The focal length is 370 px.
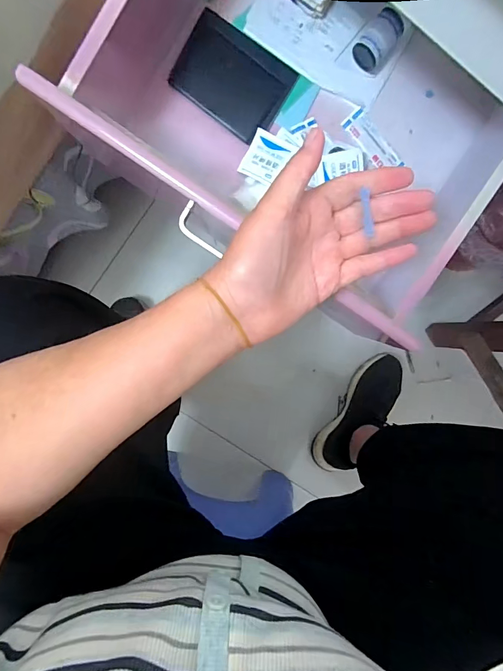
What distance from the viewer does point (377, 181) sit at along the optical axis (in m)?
0.249

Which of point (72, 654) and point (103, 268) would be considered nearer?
point (72, 654)

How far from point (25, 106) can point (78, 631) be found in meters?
0.405

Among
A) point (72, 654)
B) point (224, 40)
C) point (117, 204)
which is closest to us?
point (72, 654)

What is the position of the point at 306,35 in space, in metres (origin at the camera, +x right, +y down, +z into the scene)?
(0.057, -0.311, 0.401)

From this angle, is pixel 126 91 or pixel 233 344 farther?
pixel 126 91

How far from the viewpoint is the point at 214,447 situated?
0.713m

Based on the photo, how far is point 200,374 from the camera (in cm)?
24.1

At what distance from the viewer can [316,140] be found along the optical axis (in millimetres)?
217

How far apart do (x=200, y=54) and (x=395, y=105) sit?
0.702 ft

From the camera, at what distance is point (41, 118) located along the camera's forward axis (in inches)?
14.61

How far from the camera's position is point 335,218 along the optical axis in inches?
10.07

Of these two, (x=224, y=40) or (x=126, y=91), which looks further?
(x=224, y=40)

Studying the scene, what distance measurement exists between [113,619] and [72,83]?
37.3 centimetres

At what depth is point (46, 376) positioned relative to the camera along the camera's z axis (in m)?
0.219

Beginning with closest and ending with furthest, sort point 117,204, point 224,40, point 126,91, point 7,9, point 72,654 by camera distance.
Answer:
point 72,654, point 7,9, point 126,91, point 224,40, point 117,204

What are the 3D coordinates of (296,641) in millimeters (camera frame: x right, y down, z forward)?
(25, 169, 200)

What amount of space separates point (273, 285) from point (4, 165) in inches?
12.37

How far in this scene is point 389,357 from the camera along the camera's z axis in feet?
2.352

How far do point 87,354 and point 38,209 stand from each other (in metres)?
0.348

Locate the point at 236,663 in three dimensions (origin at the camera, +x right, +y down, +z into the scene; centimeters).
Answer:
(-0.8, 17.1, 18.8)

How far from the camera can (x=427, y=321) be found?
30.07 inches

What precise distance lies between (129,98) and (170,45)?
7.7 cm
